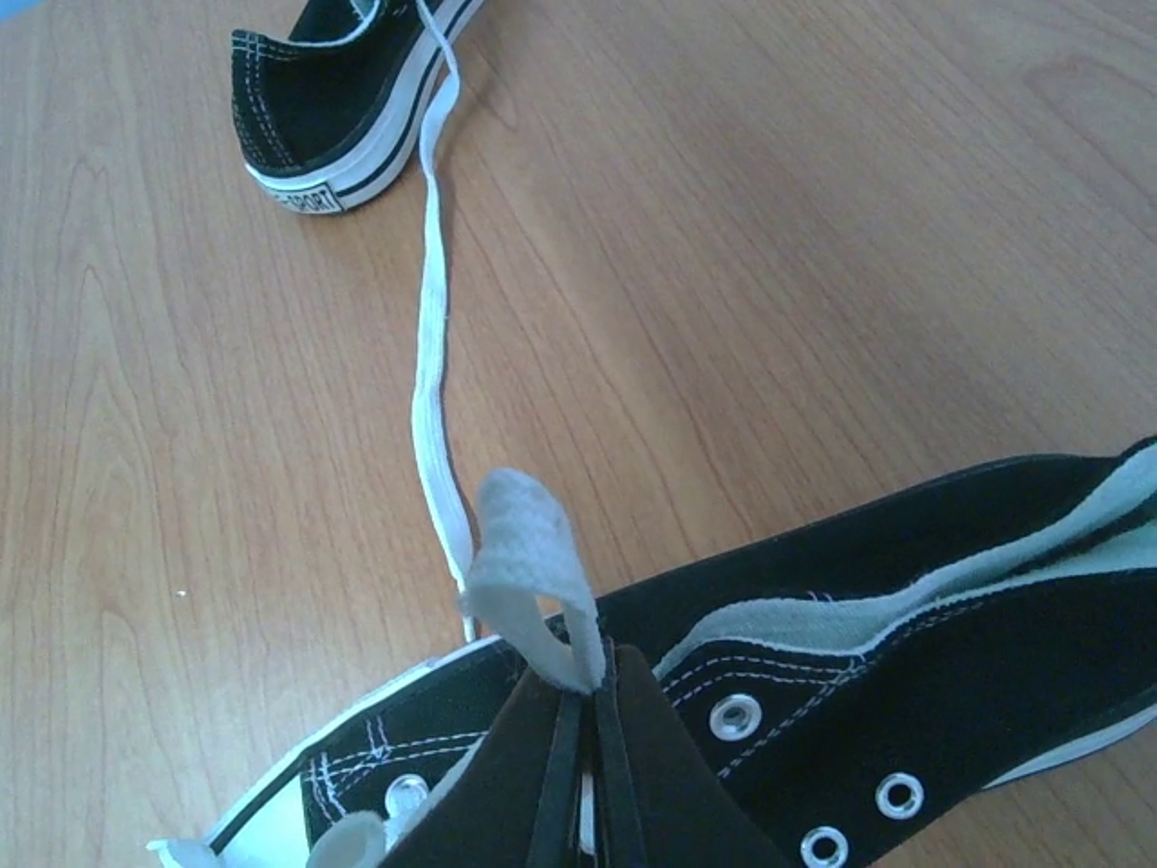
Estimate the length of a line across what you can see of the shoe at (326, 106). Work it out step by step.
True span ≈ 7.8 cm
Edges: (234, 106), (425, 106)
Apparent span = 425 - 234 = 191 px
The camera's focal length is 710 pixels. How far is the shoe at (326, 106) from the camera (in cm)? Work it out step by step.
Distance = focal length · true span / apparent span = 710 · 7.8 / 191 = 29.0 cm
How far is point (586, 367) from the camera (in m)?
0.24
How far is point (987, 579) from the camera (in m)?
0.14
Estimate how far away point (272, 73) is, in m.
0.25
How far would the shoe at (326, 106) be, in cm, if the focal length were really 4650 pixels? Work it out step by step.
Distance = focal length · true span / apparent span = 4650 · 7.8 / 191 = 189.9 cm
